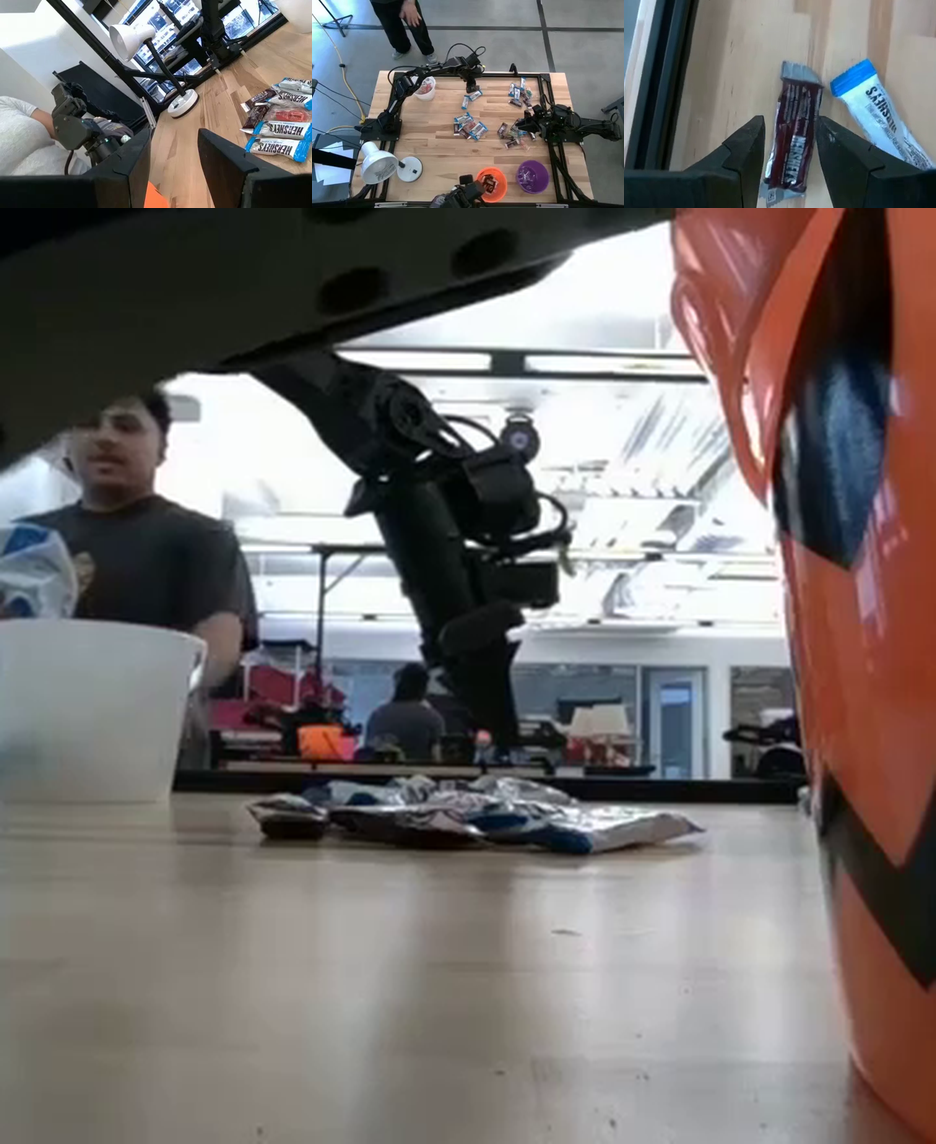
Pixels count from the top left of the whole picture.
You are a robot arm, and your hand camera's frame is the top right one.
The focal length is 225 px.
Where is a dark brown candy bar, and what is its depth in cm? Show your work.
Position in the image: (793, 138)
Edges: (784, 188), (804, 65)
Size in pixels = √((804 - 784)² + (188 - 65)²) = 125 px
Actual size ≈ 8.0 cm
Distance = focal length × actual size / size in pixels = 225 × 8.0 / 125 = 14.4 cm
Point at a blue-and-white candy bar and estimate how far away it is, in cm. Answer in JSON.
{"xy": [882, 118], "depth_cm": 13.4}
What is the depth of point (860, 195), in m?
0.065
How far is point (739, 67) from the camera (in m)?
0.158
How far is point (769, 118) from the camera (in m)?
0.154
